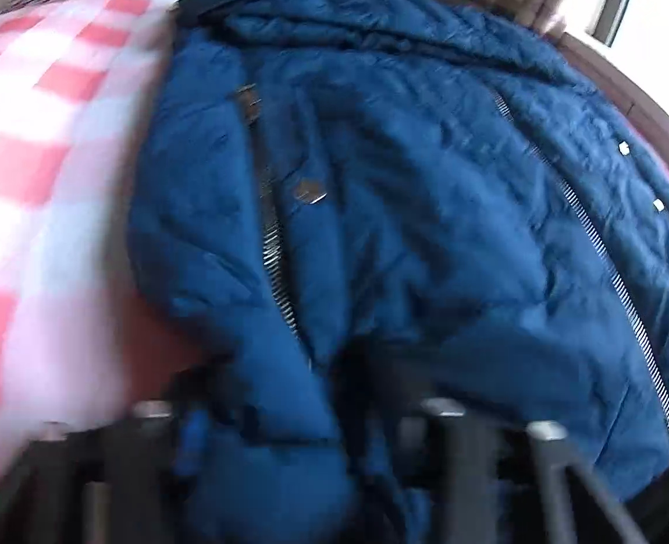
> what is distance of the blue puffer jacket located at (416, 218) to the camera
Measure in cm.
16.6 centimeters
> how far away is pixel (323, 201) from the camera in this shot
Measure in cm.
16.4 centimeters
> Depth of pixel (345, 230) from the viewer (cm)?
16.2 centimeters
